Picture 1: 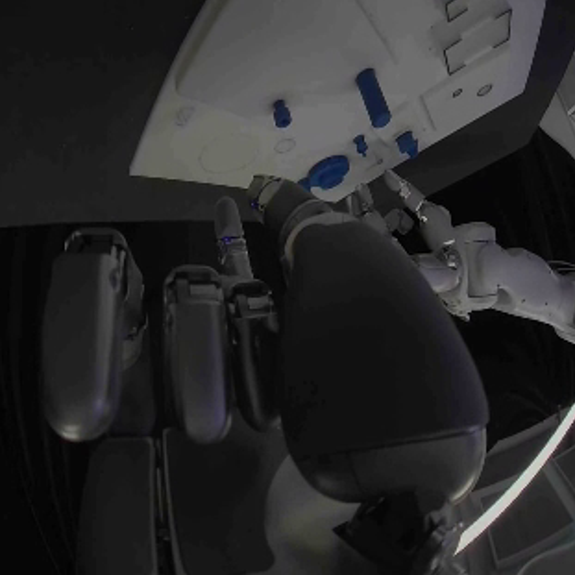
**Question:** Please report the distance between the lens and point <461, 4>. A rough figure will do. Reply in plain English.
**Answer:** About 10 cm.

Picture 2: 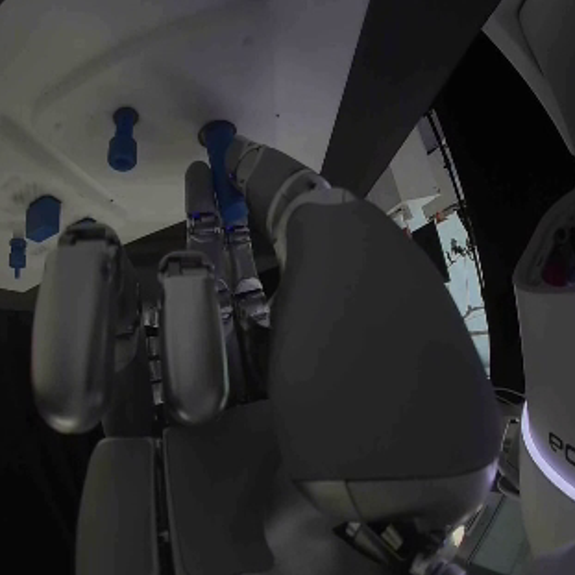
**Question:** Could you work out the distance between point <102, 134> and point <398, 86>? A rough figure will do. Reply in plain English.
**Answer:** Looks like 19 cm.

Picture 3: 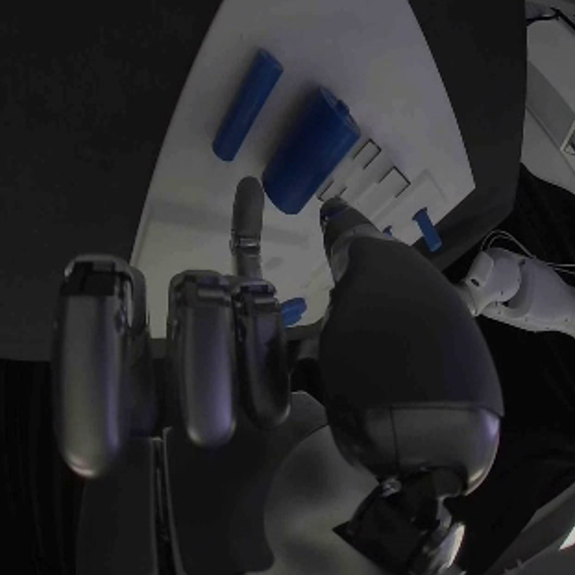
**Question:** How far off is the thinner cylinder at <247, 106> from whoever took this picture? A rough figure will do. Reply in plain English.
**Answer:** Depth: 10 cm.

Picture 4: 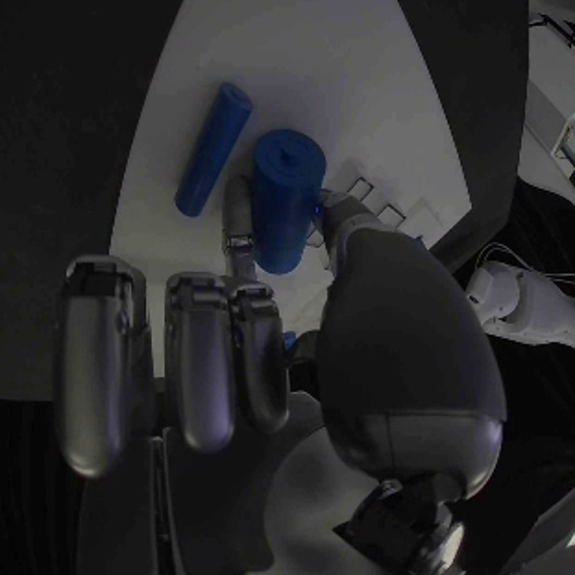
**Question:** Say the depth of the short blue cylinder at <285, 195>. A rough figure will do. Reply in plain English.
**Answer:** 10 cm.

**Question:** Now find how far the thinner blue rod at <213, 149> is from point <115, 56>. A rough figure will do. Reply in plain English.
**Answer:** Just about 5 cm.

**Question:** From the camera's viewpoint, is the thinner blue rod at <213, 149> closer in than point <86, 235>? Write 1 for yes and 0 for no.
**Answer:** 1

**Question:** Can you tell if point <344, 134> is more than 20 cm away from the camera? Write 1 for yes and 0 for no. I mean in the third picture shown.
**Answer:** 0

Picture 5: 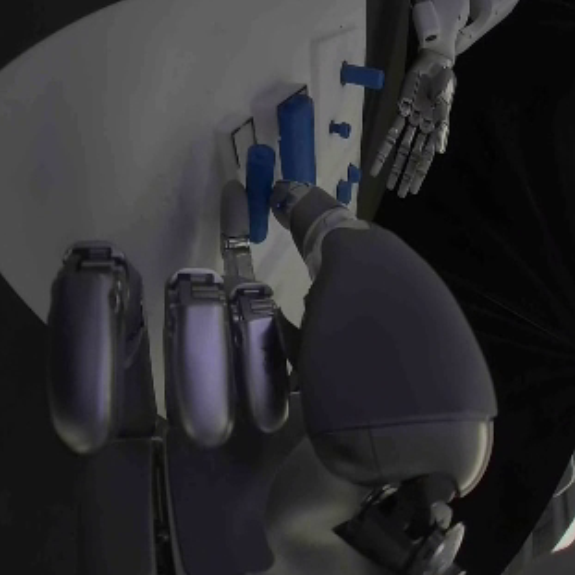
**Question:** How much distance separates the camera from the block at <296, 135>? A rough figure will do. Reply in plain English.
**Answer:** Maybe 15 cm.

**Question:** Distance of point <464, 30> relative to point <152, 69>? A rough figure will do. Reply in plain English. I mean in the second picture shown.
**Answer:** I'd say 19 cm.

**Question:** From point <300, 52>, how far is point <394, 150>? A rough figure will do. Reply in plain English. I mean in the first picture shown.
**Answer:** They're about 26 cm apart.

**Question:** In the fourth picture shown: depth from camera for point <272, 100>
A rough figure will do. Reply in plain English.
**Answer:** That's 10 cm.

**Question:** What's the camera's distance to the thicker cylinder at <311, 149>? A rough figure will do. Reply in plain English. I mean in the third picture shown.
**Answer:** It's about 12 cm away.

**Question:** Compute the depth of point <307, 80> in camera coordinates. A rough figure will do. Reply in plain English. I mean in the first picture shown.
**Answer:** I'd estimate 15 cm.

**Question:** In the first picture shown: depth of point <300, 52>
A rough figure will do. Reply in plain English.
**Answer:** Estimated at 13 cm.

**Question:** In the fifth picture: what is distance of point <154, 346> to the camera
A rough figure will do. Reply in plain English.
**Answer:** I'd say 13 cm.

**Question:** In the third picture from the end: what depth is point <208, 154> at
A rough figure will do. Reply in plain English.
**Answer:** Point <208, 154> sits about 13 cm away.

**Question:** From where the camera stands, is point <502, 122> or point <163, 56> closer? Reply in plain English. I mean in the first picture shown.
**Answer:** Point <163, 56>.

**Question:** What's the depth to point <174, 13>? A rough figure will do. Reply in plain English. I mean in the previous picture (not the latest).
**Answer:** Estimated at 6 cm.

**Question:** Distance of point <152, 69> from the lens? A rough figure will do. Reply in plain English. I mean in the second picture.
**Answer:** About 8 cm.

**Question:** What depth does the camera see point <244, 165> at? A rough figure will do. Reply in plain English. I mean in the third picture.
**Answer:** 15 cm or so.

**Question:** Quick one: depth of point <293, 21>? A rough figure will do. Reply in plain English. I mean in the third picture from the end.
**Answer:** Roughly 9 cm from the viewpoint.

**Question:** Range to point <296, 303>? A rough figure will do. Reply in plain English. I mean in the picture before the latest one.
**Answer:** It's 28 cm away.

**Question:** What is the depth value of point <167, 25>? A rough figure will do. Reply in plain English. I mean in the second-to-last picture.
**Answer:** Estimated at 6 cm.

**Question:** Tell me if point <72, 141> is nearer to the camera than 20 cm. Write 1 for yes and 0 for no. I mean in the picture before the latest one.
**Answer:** 1

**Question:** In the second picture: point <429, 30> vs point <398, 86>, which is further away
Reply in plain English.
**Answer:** Point <398, 86> lies farther out.

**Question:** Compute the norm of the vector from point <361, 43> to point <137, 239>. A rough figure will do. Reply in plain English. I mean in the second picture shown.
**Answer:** That's roughly 24 cm.

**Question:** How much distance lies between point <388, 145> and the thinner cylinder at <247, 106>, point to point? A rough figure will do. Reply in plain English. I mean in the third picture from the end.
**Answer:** Somewhere around 13 cm.

